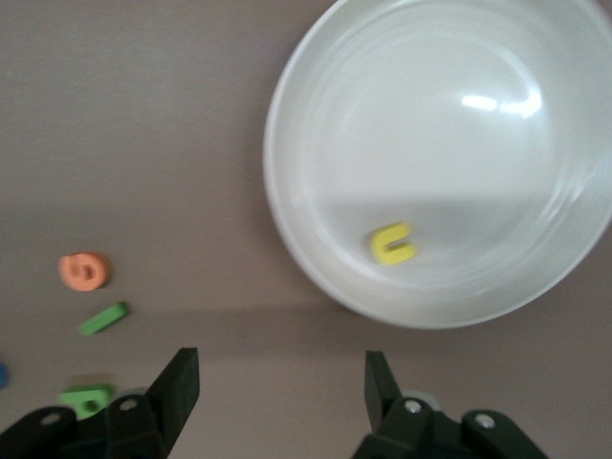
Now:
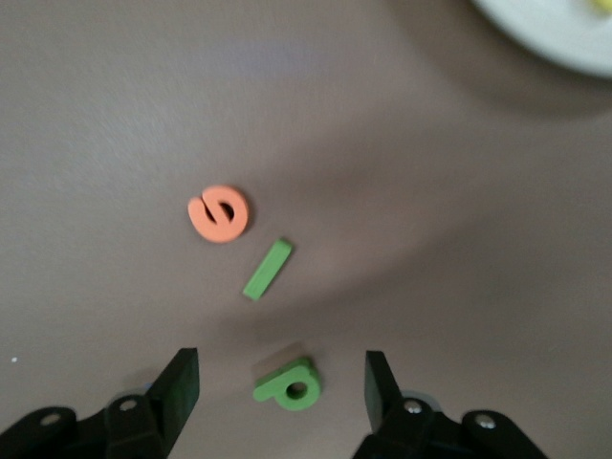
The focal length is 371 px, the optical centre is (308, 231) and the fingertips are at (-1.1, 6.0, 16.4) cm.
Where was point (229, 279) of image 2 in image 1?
[71, 317]
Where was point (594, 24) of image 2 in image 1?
[370, 265]
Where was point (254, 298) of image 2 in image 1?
[83, 335]
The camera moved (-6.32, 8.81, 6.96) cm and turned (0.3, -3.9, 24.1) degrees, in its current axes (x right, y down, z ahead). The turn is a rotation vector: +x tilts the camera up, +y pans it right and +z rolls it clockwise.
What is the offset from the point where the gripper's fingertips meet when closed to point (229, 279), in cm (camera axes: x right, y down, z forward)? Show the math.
Match in image 1: (71, 317)
Lens distortion: small
Without the rotation = (71, 317) rotated by (-0.3, 3.9, -24.1) degrees = (157, 397)
Parallax in y = 397 - 279 = 118 px
Pixels from centre = 397 - 231 = 166 px
Depth = (focal length · move down - pixels from centre · move ahead) / parallax = (371 · 8.81 - 166 · 6.96) / 118 = (3268.51 - 1155.36) / 118 = 2113.15 / 118 = 17.9 cm
Right of the camera = (x - centre x) · depth / focal length = (229 - 308) · 17.9 / 371 = -3.8 cm
Down from the camera = (y - centre y) · depth / focal length = (279 - 231) · 17.9 / 371 = 2.3 cm
From the fingertips = (right, down, depth) - fingertips = (-3.8, 2.3, 17.9) - (-1.1, 6.0, 16.4) = (-2.7, -3.7, 1.5) cm
Between the fingers? no
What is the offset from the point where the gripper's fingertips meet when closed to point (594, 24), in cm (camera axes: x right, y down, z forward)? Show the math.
Match in image 1: (370, 265)
Lens distortion: small
Without the rotation = (370, 265) rotated by (-0.3, 3.9, -24.1) degrees = (405, 233)
Parallax in y = 233 - 24 = 209 px
Pixels from centre = 233 - 231 = 2 px
Depth = (focal length · move down - pixels from centre · move ahead) / parallax = (371 · 8.81 - 2 · 6.96) / 209 = (3268.51 - 13.92) / 209 = 3254.59 / 209 = 15.6 cm
Right of the camera = (x - centre x) · depth / focal length = (594 - 308) · 15.6 / 371 = 12.0 cm
Down from the camera = (y - centre y) · depth / focal length = (24 - 231) · 15.6 / 371 = -8.7 cm
From the fingertips = (right, down, depth) - fingertips = (12.0, -8.7, 15.6) - (-1.1, 6.0, 16.4) = (13.1, -14.7, -0.8) cm
Between the fingers? no
